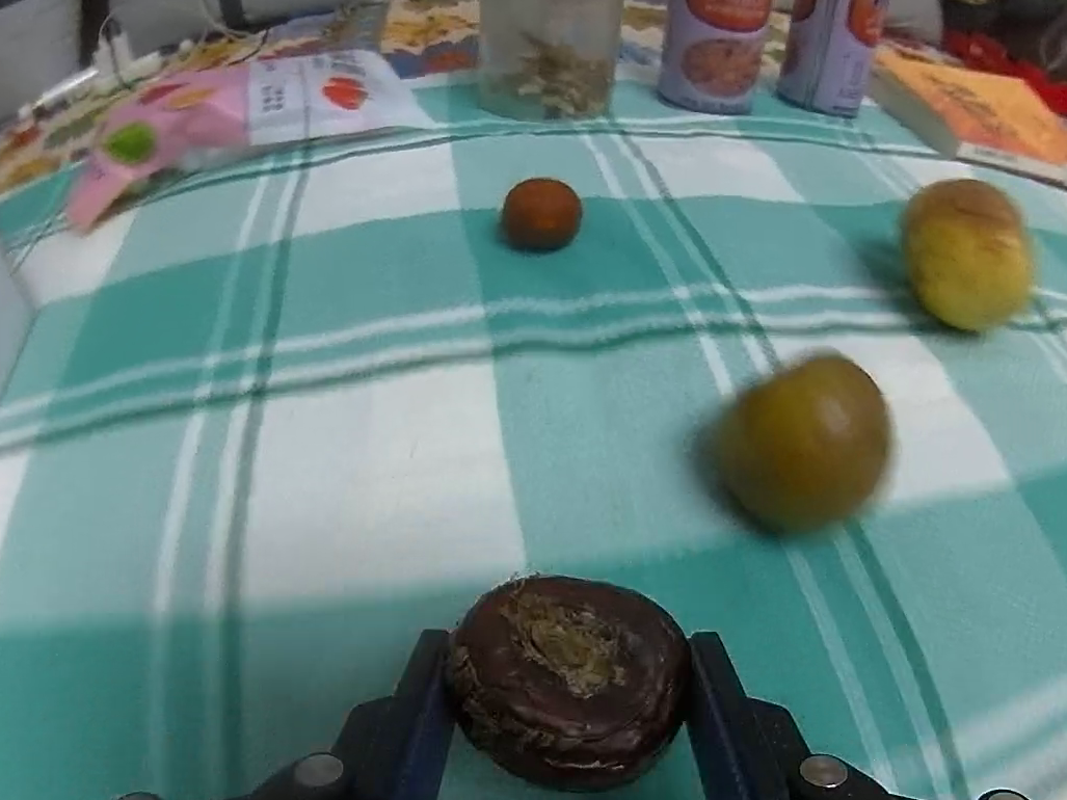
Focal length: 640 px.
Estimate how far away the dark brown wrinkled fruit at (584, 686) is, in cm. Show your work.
Actual size ~ 4.0 cm
Edges: (448, 662), (683, 705)
Size in pixels = sqrt((683 - 448)**2 + (705 - 662)**2) = 239 px
Depth = focal length * actual size / size in pixels = 640 * 4.0 / 239 = 10.7 cm
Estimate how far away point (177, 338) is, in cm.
21.3
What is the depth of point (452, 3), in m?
0.797
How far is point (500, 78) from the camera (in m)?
0.319
